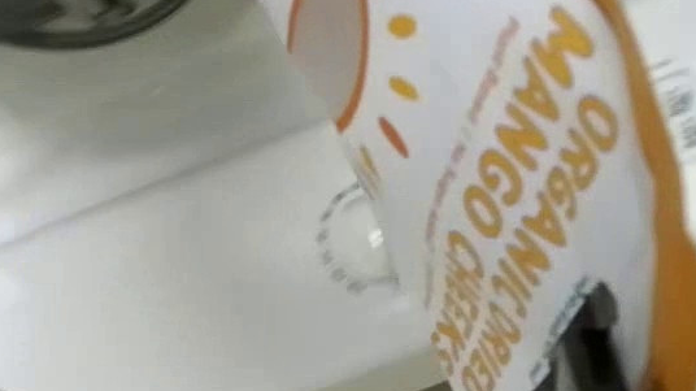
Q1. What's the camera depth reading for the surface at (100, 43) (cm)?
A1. 63.9

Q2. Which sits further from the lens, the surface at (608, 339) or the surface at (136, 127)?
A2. surface at (136, 127)

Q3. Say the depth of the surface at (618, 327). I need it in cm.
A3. 14.9

